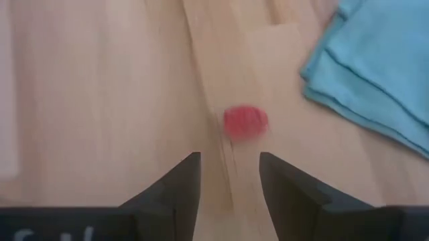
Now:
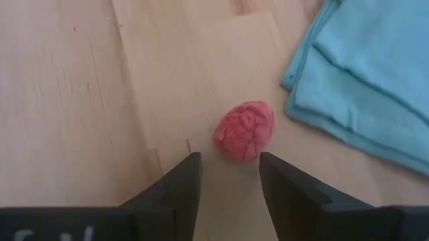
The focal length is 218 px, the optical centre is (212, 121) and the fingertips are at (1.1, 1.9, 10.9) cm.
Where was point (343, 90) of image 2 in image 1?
[344, 80]
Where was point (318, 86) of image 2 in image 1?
[327, 76]
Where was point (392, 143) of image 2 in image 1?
[376, 118]
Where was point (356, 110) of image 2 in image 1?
[352, 95]
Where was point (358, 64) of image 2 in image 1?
[355, 64]
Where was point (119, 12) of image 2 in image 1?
[189, 17]
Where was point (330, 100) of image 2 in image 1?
[334, 87]
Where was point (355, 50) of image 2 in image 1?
[355, 53]
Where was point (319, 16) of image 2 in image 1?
[329, 28]
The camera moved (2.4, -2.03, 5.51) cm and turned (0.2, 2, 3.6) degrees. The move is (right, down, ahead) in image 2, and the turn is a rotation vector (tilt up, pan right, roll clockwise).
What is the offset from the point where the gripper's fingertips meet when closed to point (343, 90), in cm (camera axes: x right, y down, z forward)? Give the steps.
In image 1: (344, 80)
Lens distortion: small
With the camera's turn undone = (344, 80) rotated by (-0.2, -2, -3.6) degrees = (331, 74)
Disparity in y = 74 - 90 = -16 px
Pixels from centre = 74 - 121 = -47 px
Depth = (focal length * move down - pixels from centre * move ahead) / disparity = (218 * (-2.03) - (-47) * 5.51) / (-16) = (-442.54 - (-258.97)) / (-16) = -183.57 / (-16) = 11.5 cm
Right of the camera = (x - centre x) * depth / focal length = (343 - 212) * 11.5 / 218 = 6.9 cm
Down from the camera = (y - centre y) * depth / focal length = (90 - 121) * 11.5 / 218 = -1.6 cm
Offset = (right, down, depth) - fingertips = (6.9, -1.6, 11.5) - (1.1, 1.9, 10.9) = (5.8, -3.5, 0.6) cm
If I closed now, would that point be between the fingertips? no
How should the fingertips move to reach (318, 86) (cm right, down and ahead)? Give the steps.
In image 1: (327, 76)
Lens distortion: small
With the camera's turn undone = (327, 76) rotated by (-0.2, -2, -3.6) degrees = (314, 71)
Disparity in y = 71 - 86 = -15 px
Pixels from centre = 71 - 121 = -50 px
Depth = (focal length * move down - pixels from centre * move ahead) / disparity = (218 * (-2.03) - (-50) * 5.51) / (-15) = (-442.54 - (-275.5)) / (-15) = -167.04 / (-15) = 11.1 cm
Right of the camera = (x - centre x) * depth / focal length = (318 - 212) * 11.1 / 218 = 5.4 cm
Down from the camera = (y - centre y) * depth / focal length = (86 - 121) * 11.1 / 218 = -1.8 cm
Offset = (right, down, depth) - fingertips = (5.4, -1.8, 11.1) - (1.1, 1.9, 10.9) = (4.3, -3.7, 0.2) cm
If I closed now, would that point be between the fingertips? no
